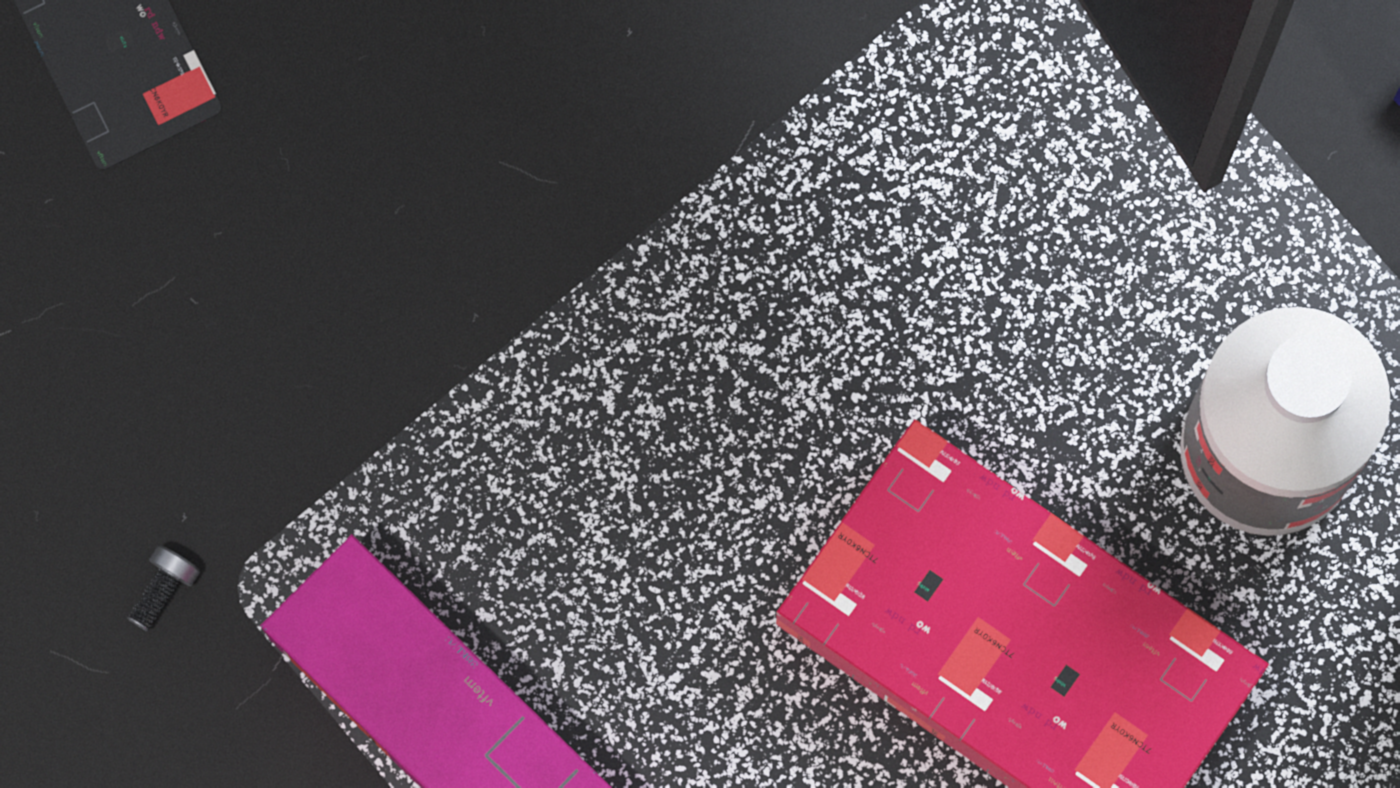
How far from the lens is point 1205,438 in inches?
77.69

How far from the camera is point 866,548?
2.020 meters

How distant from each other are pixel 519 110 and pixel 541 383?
0.356 ft

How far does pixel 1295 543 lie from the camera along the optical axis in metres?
2.056

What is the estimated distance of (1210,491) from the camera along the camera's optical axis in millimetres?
2026

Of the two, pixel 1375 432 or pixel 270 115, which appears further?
pixel 270 115

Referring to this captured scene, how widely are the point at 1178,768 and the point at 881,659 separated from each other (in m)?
0.118

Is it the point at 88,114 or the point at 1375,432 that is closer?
the point at 1375,432

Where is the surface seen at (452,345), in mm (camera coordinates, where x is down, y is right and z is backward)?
(-19, -96, -2073)

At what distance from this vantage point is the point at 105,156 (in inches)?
82.16

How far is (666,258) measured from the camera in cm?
207.8

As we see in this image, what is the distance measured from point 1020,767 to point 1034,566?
76mm

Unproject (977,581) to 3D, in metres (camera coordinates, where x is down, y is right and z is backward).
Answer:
(0.071, 0.104, -2.018)

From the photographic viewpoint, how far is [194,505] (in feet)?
6.768

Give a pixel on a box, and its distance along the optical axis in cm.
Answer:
(1014, 631), 201.4 cm

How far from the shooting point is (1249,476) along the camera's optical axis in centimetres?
195.3

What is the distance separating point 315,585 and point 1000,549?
0.258m
